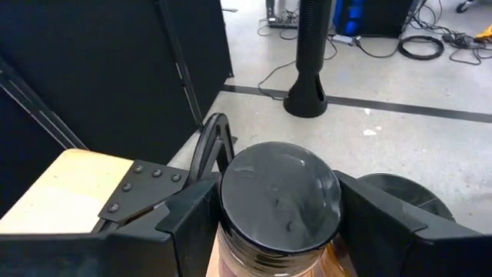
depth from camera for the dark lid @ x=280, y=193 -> About 8.9 centimeters.
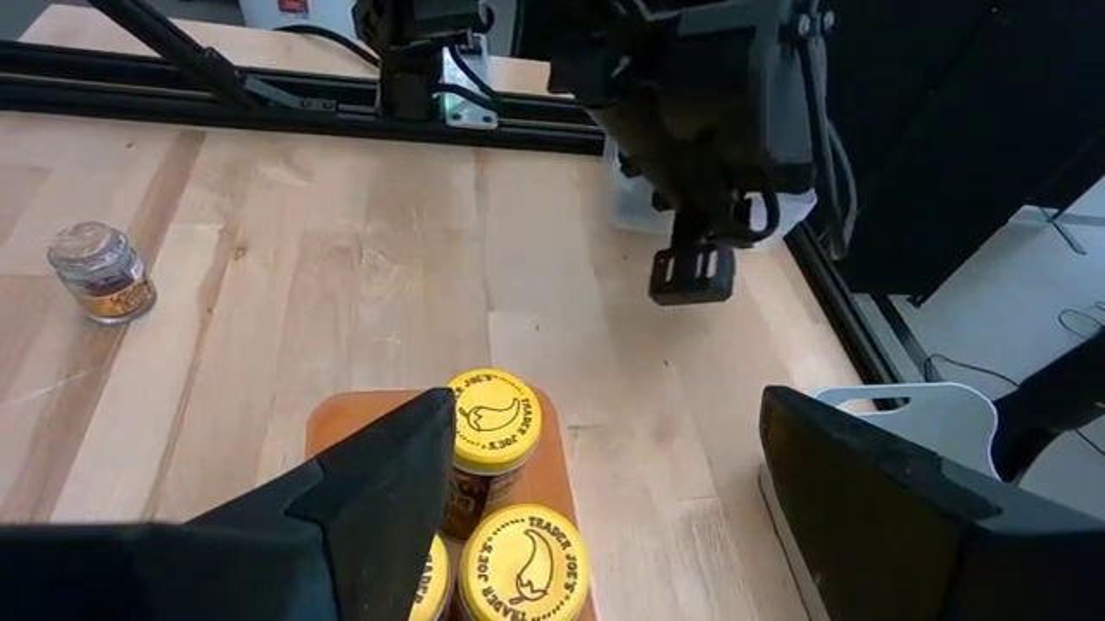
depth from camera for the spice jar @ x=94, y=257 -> About 32.5 centimeters.
